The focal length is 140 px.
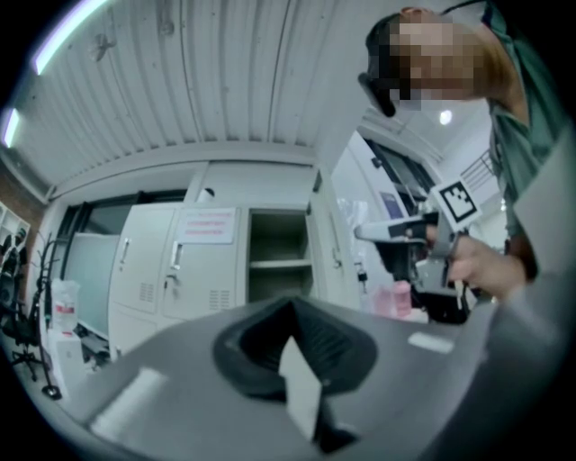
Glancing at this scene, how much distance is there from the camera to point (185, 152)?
103.9 cm

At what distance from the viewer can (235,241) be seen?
0.45 metres

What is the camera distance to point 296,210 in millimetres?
564

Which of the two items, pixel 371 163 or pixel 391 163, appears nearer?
pixel 371 163

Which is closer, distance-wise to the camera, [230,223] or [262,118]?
[230,223]

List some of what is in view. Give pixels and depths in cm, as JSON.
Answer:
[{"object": "shelf", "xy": [281, 264], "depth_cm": 50.0}, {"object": "door", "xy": [200, 275], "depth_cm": 38.2}, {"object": "paper", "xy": [208, 225], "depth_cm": 45.6}]

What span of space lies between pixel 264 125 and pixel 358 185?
119.1 cm

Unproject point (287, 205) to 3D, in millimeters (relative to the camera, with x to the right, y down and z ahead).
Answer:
(-12, -108, 562)

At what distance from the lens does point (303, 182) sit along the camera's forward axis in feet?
4.14

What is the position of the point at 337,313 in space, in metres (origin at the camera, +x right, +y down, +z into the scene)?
(0.028, 0.050, 0.073)

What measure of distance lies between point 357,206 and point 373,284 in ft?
1.45

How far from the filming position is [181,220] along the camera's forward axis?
1.458 feet

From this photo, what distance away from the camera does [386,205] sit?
137.3 centimetres

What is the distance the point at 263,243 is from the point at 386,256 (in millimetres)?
700

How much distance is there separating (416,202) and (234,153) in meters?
3.19

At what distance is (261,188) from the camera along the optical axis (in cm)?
113.6

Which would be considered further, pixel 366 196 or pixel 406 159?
pixel 406 159

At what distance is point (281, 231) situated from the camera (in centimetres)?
72.9
